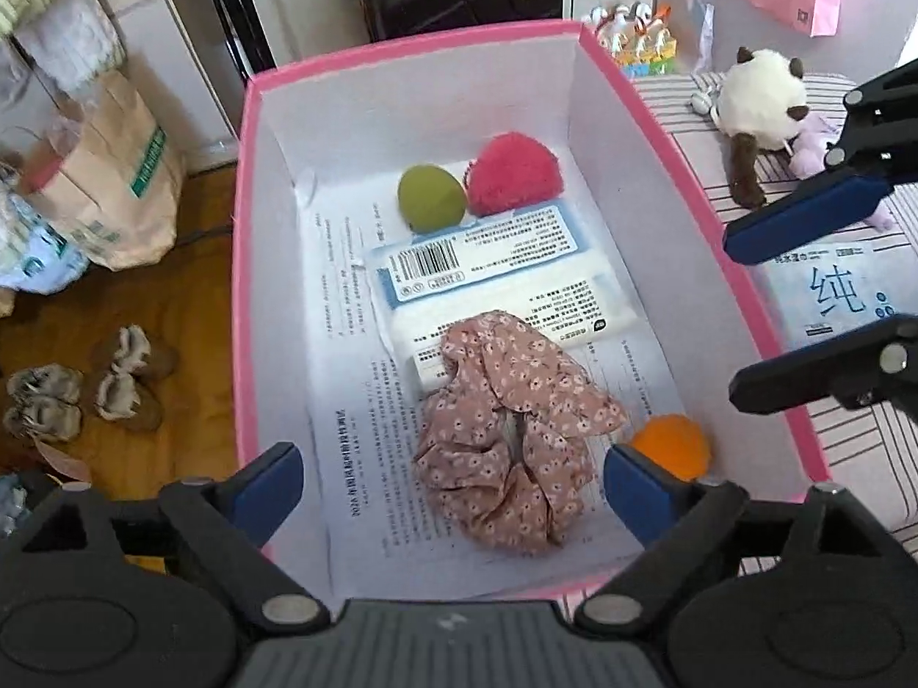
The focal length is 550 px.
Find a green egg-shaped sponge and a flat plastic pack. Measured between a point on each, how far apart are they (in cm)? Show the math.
Green egg-shaped sponge: at (431, 197), depth ≈ 32.8 cm
Flat plastic pack: at (496, 267), depth ≈ 31.0 cm
Offset in the image plane ≈ 5.8 cm
Depth offset = 32.8 - 31.0 = 1.8 cm
Total distance = √(offset in the image plane² + depth offset²) = √(5.8² + 1.8²) = 6.1 cm
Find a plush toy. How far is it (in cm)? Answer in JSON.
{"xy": [757, 106], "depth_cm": 33.6}
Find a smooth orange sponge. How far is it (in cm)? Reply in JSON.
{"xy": [673, 444], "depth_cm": 25.0}
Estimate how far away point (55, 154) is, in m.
0.81
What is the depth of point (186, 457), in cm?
97.4
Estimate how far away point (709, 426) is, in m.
0.25
